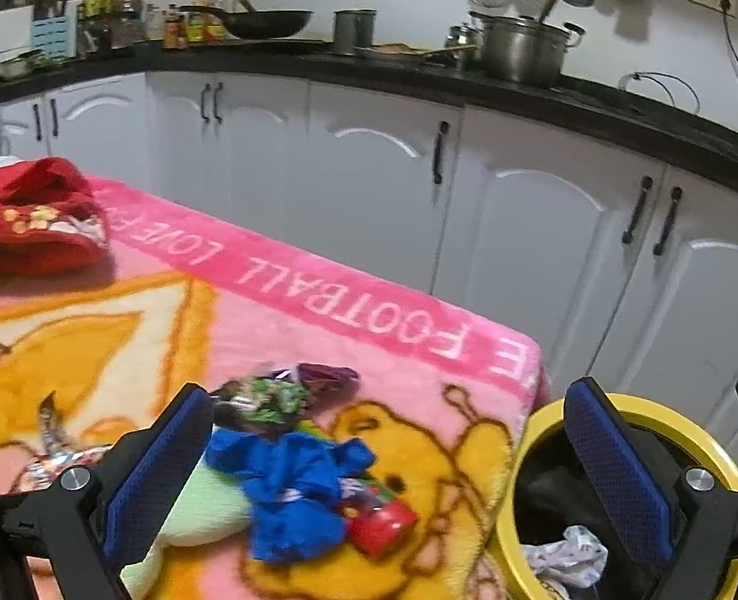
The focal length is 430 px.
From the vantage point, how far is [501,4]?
1026mm

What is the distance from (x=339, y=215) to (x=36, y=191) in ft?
2.446

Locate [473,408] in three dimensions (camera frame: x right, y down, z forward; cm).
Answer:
(7.5, 8.0, 30.3)

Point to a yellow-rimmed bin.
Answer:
(713, 464)

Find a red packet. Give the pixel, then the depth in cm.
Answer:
(380, 524), 19.8 cm

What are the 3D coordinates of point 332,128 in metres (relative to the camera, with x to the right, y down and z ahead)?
(-0.087, -0.391, 0.936)

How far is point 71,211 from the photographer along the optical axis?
1.200 ft

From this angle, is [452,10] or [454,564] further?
[452,10]

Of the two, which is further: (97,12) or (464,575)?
(97,12)

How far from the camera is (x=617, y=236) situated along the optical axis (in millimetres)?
670

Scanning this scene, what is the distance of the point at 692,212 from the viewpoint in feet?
1.859

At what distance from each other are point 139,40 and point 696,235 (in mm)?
2120

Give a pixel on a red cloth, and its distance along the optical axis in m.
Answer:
[19, 226], 0.312 m

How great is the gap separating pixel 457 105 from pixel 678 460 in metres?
0.689

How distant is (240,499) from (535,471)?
1.099 feet

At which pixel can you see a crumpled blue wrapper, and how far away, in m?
[292, 485], 0.200 m

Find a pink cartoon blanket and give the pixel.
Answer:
(313,303)

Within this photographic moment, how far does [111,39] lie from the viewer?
1.387 meters

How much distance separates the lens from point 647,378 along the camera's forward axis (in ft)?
2.420

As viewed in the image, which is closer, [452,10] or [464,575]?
[464,575]

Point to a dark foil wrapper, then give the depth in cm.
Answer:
(278, 391), 26.6 cm

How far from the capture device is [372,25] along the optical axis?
116.6 cm

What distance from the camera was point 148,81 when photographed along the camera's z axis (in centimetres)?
128.6
